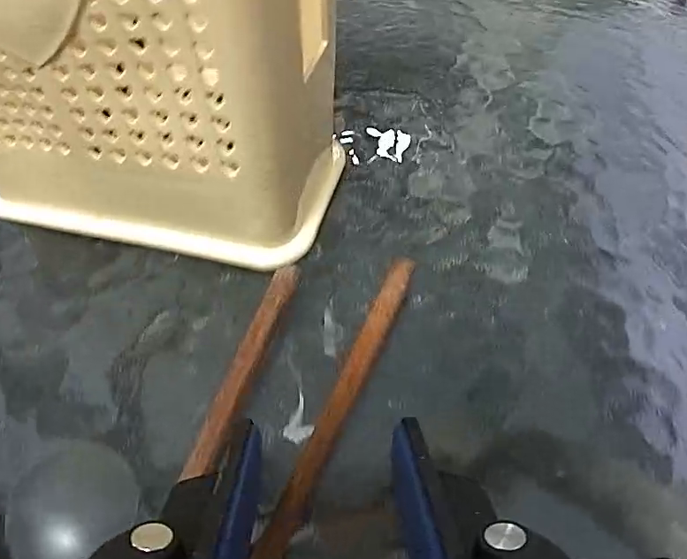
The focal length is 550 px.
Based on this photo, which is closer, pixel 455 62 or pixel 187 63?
pixel 187 63

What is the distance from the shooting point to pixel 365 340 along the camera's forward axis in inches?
6.06

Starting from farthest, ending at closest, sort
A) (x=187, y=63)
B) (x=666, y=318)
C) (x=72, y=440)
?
(x=666, y=318) → (x=72, y=440) → (x=187, y=63)

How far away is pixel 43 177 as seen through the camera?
16.5 centimetres

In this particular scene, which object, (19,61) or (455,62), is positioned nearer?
(19,61)

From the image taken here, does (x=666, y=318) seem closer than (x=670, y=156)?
Yes

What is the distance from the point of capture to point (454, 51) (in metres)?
0.25

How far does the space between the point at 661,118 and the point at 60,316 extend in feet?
0.89

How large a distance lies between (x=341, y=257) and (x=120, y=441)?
0.286ft

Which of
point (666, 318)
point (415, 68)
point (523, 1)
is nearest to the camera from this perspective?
point (666, 318)

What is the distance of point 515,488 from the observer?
12.7 cm

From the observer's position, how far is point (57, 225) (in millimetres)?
178

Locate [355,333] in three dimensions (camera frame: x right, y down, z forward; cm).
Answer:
(0.4, 1.5, 15.6)

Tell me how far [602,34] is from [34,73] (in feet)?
0.98

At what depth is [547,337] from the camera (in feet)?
0.51

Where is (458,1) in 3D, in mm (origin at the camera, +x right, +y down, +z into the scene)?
(71, -169, 297)

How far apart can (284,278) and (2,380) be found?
97mm

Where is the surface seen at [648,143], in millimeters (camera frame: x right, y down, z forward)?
(138, -62, 213)

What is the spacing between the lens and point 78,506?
0.403 feet

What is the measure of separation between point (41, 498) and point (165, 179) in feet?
0.32

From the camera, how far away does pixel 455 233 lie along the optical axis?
17.9cm

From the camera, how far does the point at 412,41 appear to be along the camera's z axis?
0.26 metres

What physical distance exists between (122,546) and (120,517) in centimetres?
5.8
